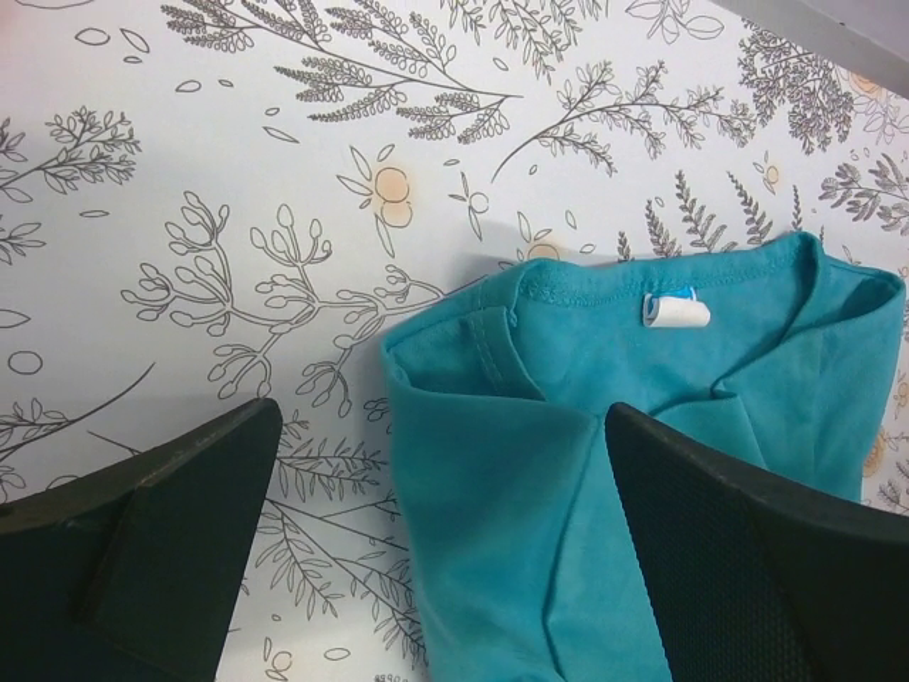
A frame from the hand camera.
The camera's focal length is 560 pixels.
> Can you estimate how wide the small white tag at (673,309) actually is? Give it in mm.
About 13 millimeters
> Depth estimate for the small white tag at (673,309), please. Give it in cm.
About 20.4 centimeters
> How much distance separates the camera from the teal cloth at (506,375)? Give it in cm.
About 17.4 centimeters
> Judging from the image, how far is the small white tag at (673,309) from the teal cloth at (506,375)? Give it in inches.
About 2.9 inches
